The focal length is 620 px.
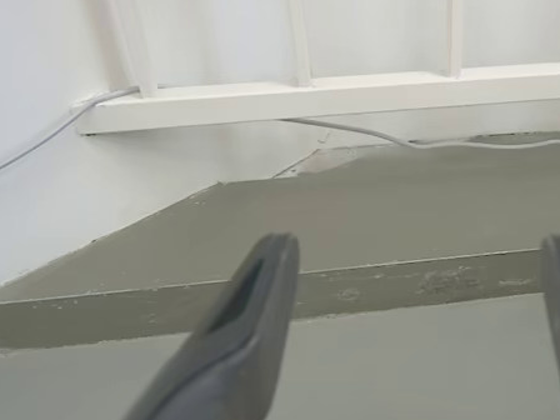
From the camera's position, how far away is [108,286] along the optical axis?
787mm

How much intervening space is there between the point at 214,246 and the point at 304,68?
0.26m

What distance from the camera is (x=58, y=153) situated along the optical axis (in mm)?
796

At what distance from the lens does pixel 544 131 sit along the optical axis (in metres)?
1.01

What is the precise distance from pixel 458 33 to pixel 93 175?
49.7cm

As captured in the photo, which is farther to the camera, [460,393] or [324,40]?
[324,40]

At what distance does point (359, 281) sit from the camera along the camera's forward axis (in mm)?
762

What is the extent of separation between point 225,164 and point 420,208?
314 millimetres

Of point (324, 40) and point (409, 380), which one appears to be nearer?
point (409, 380)

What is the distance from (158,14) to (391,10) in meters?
0.36

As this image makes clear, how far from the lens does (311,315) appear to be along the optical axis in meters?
0.79

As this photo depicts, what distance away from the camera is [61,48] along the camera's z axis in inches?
29.59

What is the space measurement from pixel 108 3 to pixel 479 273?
1.791ft

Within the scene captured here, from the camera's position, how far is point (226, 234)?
0.86 m

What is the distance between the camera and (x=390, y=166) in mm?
960

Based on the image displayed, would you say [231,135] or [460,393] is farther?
[231,135]

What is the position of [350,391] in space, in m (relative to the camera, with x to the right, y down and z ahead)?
(0.080, 0.205, 0.686)

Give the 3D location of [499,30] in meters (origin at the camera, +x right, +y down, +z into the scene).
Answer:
(0.360, -0.299, 0.968)

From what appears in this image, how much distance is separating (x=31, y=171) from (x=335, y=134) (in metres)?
0.46

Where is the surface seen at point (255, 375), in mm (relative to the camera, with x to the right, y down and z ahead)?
(-3, 23, 86)

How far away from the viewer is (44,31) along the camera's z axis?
73.3 centimetres
